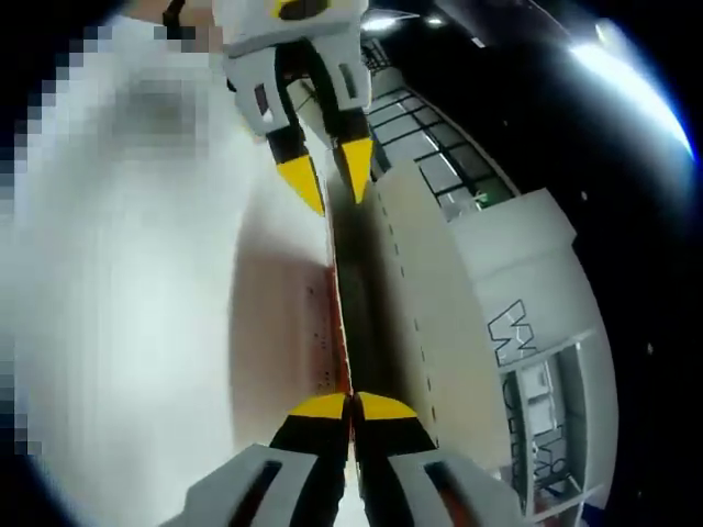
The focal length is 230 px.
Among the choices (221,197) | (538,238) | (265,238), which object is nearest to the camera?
(221,197)

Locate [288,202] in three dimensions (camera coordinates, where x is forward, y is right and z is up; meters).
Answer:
(0.300, -0.089, 0.113)

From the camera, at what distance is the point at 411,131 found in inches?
160.05

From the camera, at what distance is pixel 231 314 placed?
0.540 ft

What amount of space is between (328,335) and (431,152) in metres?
4.49

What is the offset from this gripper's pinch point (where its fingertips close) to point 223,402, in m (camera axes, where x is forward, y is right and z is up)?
(0.000, -0.101, -0.027)

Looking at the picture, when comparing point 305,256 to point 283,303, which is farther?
point 305,256

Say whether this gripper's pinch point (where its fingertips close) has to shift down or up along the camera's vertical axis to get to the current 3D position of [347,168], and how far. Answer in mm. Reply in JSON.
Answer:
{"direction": "up", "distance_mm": 130}

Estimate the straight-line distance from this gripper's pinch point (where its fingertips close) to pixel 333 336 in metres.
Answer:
0.17

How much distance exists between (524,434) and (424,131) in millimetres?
5260

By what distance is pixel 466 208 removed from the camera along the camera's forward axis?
2.21 m

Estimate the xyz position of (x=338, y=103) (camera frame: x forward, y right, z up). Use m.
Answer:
(0.110, -0.008, 0.110)

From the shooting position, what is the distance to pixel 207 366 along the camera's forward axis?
129 millimetres

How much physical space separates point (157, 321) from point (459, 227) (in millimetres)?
2613

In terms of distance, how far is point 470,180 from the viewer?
10.247ft

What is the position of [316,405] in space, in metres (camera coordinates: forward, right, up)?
(0.091, -0.016, -0.053)

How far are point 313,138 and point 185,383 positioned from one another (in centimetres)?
57.4

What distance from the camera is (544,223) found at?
5.938 ft

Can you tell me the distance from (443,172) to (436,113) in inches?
77.28

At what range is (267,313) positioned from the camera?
0.664ft

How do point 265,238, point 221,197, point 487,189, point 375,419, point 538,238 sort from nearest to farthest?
1. point 375,419
2. point 221,197
3. point 265,238
4. point 538,238
5. point 487,189

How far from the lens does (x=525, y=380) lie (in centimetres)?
127.1

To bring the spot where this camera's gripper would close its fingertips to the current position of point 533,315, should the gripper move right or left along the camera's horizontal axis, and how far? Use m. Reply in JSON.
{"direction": "right", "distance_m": 1.798}

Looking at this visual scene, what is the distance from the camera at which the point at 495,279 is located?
2109 mm

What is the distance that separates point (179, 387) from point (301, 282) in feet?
0.61

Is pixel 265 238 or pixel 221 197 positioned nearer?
pixel 221 197

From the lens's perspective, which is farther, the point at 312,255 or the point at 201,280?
the point at 312,255
